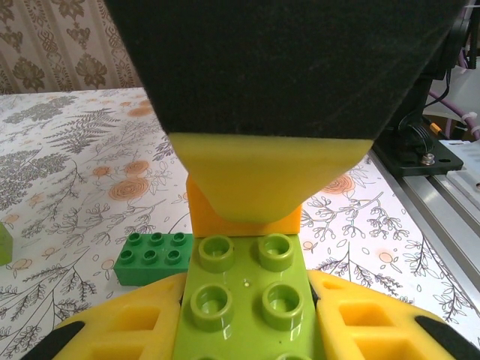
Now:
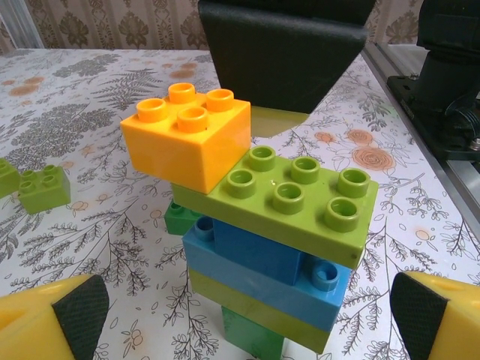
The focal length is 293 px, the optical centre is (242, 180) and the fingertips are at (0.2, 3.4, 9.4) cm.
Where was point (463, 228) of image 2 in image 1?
[424, 245]
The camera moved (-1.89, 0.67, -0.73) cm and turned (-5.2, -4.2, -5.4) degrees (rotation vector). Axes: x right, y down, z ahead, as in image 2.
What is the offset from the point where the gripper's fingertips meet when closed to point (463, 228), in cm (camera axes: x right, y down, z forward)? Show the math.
Match in image 1: (424, 245)
Lens distortion: small
Without the rotation = (424, 245) rotated by (5.2, 4.2, 5.4) degrees = (445, 238)
Shift in x = 445 − 463 = -18 px
Pixels from centre = 445 − 242 = 203 px
Depth = (focal length × move right − pixels from centre × move ahead) ÷ shift = (293 × (-1.89) − 203 × (-0.73)) ÷ (-18) = (-553.77 − (-148.19)) ÷ (-18) = -405.58 ÷ (-18) = 22.5 cm
Right of the camera ≈ 17.1 cm
Down from the camera ≈ 3.7 cm
Offset = (right, down, depth) − fingertips = (17.1, 3.7, 22.5) − (0.2, 3.4, 9.4) = (16.9, 0.3, 13.1) cm
If I closed now, would that point be between the fingertips? no
